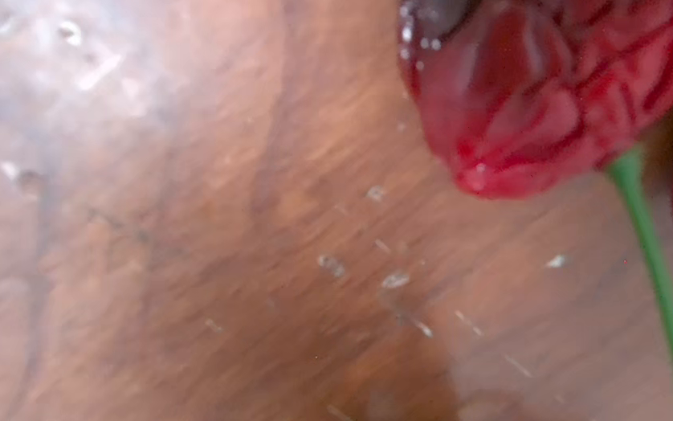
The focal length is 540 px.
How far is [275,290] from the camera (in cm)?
7.8

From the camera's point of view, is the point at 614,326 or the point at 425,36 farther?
the point at 614,326

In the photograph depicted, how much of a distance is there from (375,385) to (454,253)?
0.03 meters

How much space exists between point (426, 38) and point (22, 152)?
48 mm

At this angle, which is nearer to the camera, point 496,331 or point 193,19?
point 193,19

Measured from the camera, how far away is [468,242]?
7.6 centimetres

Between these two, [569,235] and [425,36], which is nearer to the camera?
[425,36]

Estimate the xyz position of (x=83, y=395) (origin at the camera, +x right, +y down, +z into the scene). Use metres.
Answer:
(-0.035, 0.024, 0.085)

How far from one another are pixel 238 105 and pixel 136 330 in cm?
3.4

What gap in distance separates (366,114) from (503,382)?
5.1 centimetres

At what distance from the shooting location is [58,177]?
0.227 feet

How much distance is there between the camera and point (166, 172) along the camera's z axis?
69 millimetres

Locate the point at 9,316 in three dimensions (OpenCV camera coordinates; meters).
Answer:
(-0.041, 0.013, 0.078)

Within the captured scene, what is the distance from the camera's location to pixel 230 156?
0.07 m

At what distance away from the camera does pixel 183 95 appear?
6.5cm

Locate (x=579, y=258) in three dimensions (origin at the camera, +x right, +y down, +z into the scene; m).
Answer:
(0.037, 0.007, 0.079)

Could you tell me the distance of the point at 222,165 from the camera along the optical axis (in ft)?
0.23

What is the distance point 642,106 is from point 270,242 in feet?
0.16

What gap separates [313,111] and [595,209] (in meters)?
0.04

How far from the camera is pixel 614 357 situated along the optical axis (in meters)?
0.09

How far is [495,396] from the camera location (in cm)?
9.1
